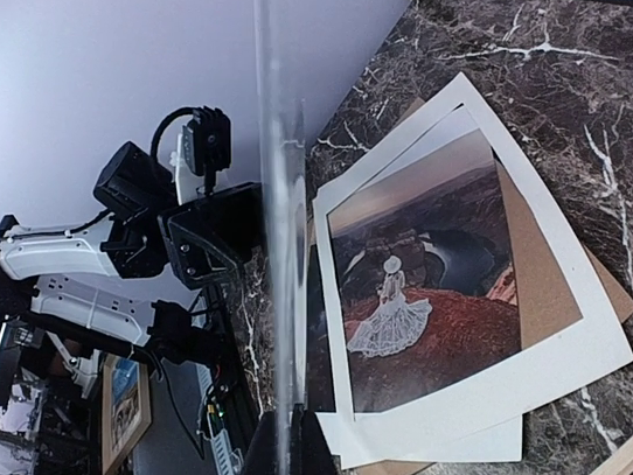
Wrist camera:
the depth at the spot at pixel (168, 183)?
A: 0.158m B: 0.245m C: 0.103m D: 0.378m
Answer: D
the depth at the spot at pixel (491, 263)?
A: 0.214m B: 0.355m
Answer: B
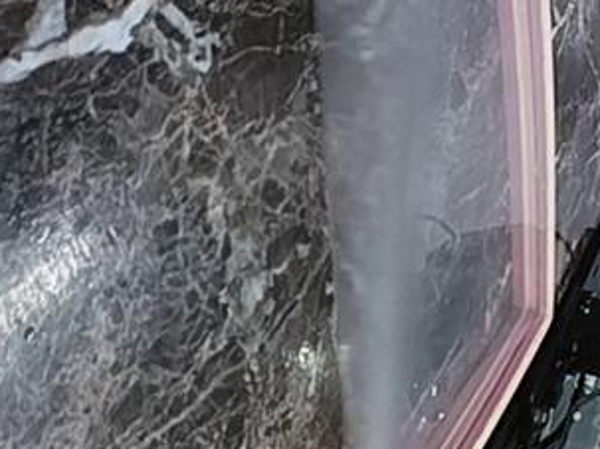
the depth at the spot at pixel (141, 186)?
A: 0.650m B: 1.356m C: 0.149m D: 0.311m
Answer: C
the depth at the spot at pixel (8, 424)?
A: 0.131m B: 0.285m
Answer: A
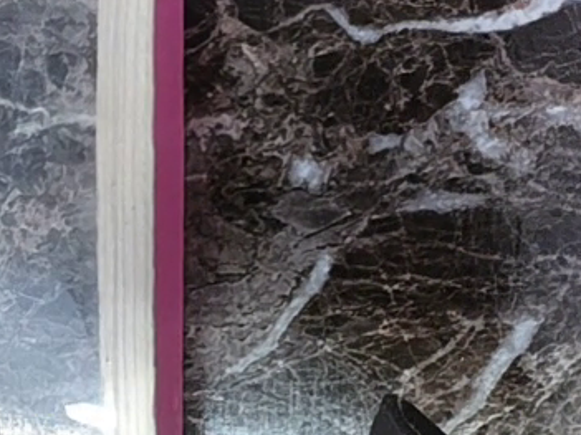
the depth at the spot at pixel (149, 119)?
A: 0.204m B: 0.126m C: 0.331m
Answer: B
the depth at the spot at pixel (245, 167)?
A: 0.080m B: 0.238m C: 0.046m D: 0.138m
Answer: D
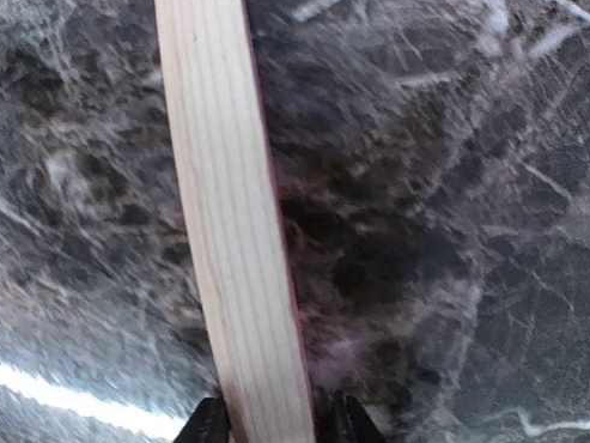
the depth at the spot at pixel (369, 184)?
A: 0.049m B: 0.093m C: 0.026m
Answer: B
the depth at the spot at pixel (104, 296)?
A: 0.057m B: 0.034m C: 0.096m
Answer: C
